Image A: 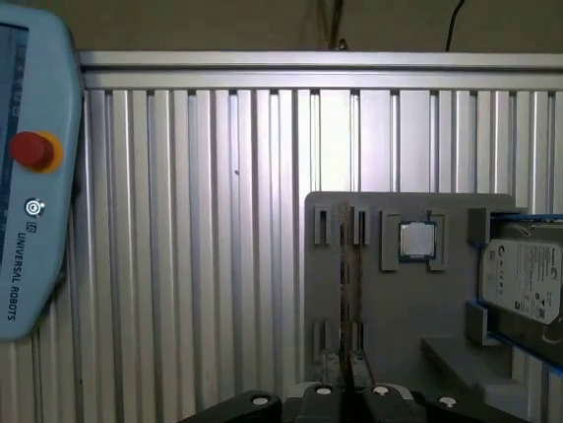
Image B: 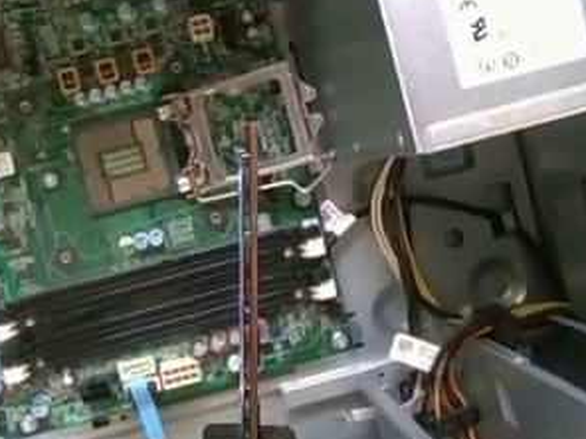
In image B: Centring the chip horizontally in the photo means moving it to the right.
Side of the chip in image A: right.
